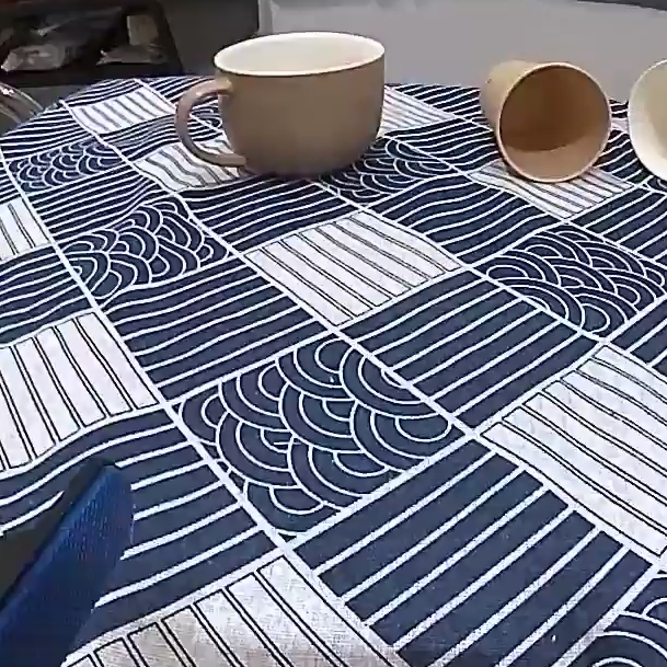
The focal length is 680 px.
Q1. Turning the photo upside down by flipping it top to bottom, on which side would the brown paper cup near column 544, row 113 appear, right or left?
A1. Right

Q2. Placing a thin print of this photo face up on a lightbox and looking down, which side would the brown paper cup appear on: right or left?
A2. Right

